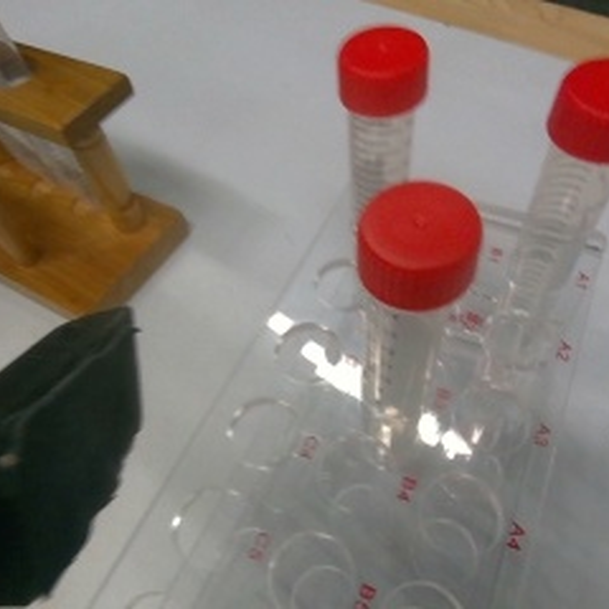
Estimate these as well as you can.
Question: How wide is the red cap at (419, 222) where the fingers would close on it?
Answer: 0.019 m.

Question: What's the camera's distance to the red cap at (419, 222)?
Answer: 0.090 m.

